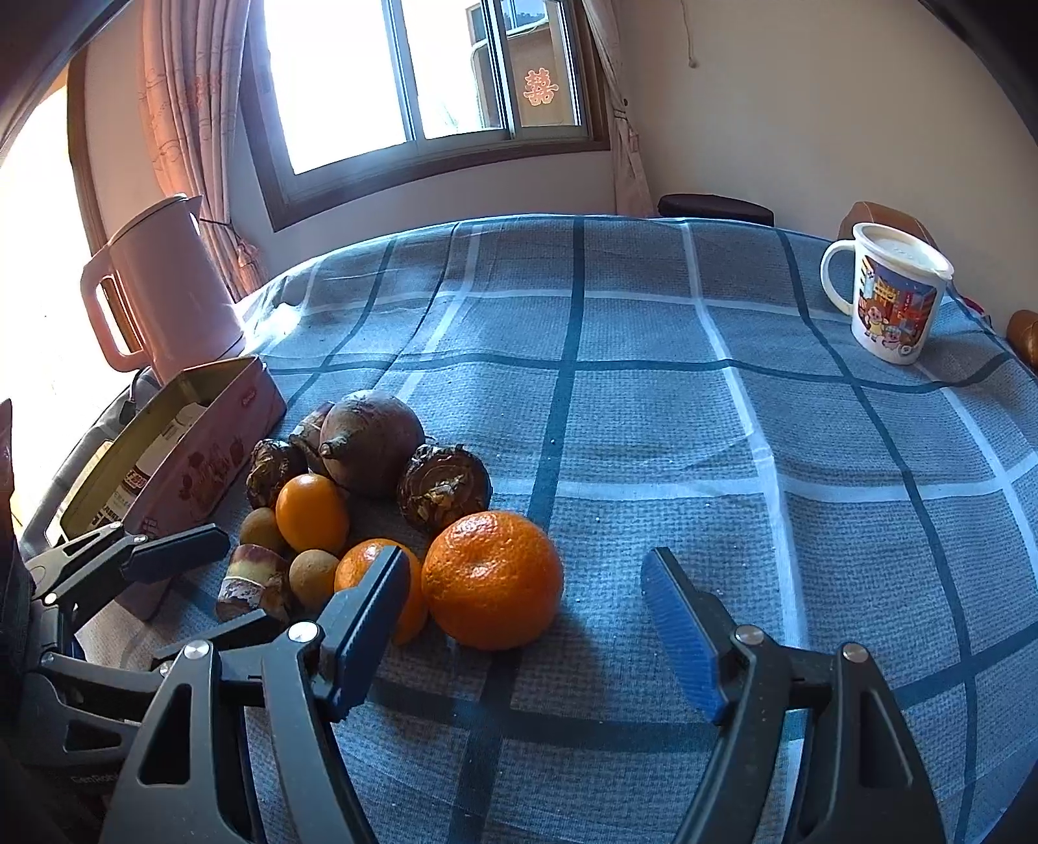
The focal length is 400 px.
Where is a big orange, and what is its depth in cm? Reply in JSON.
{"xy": [492, 572], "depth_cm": 11.2}
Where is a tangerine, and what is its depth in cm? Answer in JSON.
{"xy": [311, 514], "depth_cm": 15.1}
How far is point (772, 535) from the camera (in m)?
0.135
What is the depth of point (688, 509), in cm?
15.5
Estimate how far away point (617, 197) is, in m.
1.927
